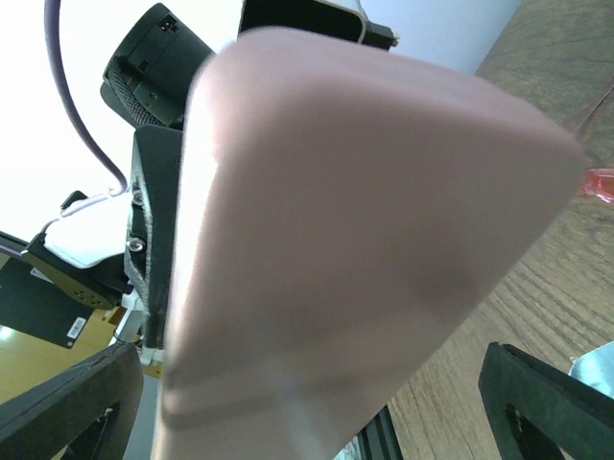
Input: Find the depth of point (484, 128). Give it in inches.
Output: ~2.0 inches.
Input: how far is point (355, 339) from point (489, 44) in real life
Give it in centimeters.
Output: ~77.5 centimeters.
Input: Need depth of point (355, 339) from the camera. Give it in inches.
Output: ~3.2 inches.
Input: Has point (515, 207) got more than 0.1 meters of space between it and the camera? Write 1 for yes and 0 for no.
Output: 0
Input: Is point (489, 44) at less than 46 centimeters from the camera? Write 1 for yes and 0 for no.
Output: 0
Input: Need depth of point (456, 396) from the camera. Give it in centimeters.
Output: ~36.5 centimeters.
